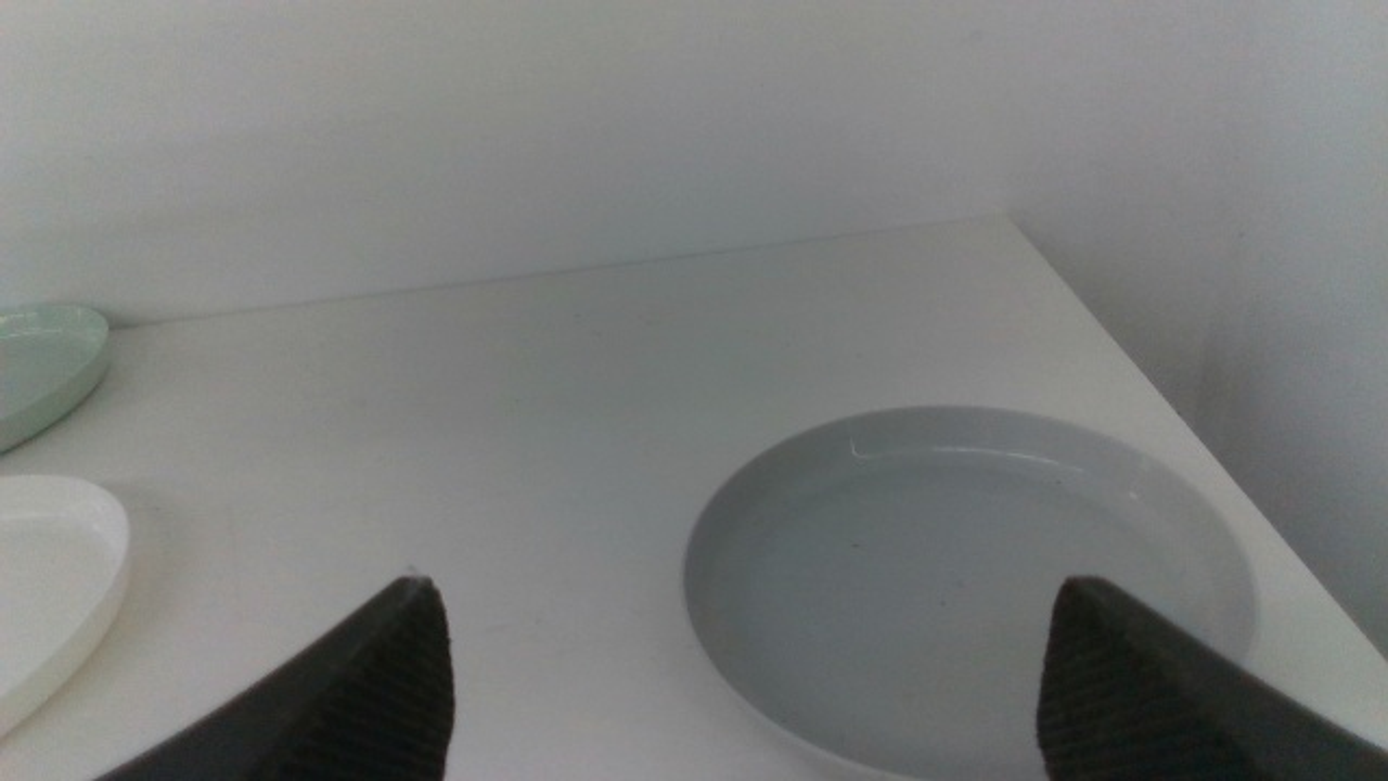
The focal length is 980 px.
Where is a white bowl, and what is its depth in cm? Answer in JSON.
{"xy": [44, 575], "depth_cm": 41.1}
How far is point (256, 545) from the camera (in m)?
0.420
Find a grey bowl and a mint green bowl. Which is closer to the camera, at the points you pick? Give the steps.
Grey bowl: at (979, 567), depth ~ 36.1 cm
Mint green bowl: at (44, 356), depth ~ 60.9 cm
Compare the depths: 36.1 < 60.9
Closer to the camera: grey bowl
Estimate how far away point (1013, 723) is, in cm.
30.0
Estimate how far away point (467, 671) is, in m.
0.344
